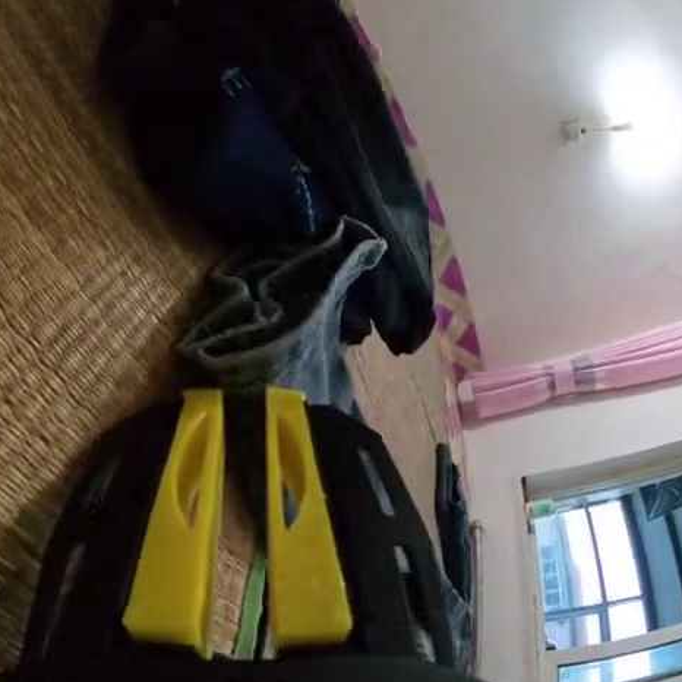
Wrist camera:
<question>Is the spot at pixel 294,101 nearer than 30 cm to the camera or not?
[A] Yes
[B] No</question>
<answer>A</answer>
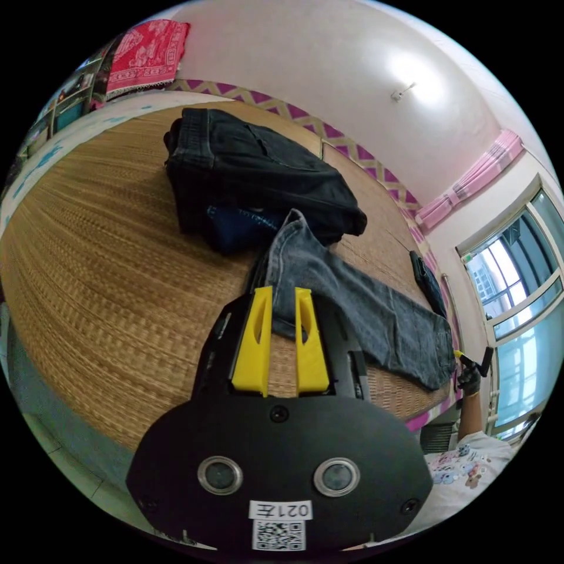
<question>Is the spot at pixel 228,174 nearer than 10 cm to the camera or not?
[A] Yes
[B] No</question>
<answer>B</answer>
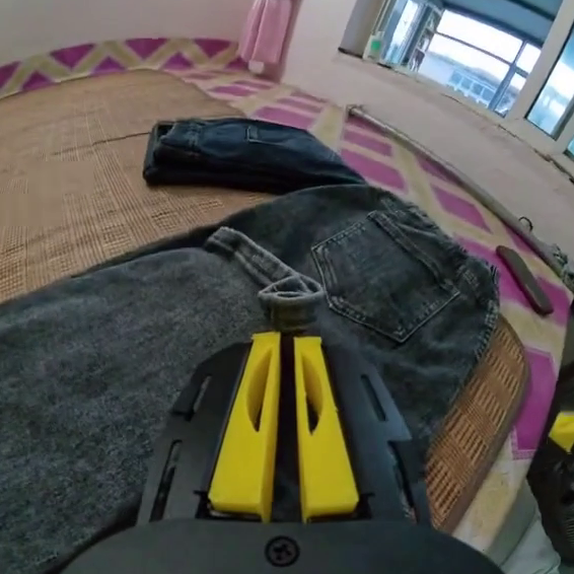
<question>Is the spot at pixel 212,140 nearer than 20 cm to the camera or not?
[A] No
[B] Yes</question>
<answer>A</answer>
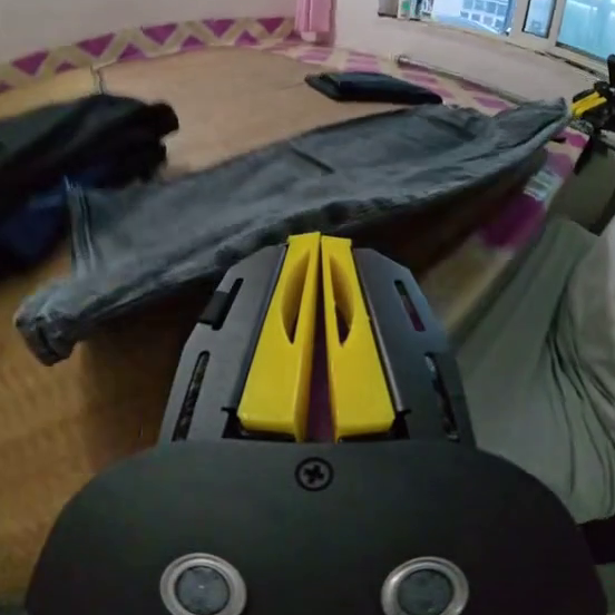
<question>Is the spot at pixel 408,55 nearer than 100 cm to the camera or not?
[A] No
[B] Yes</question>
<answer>A</answer>
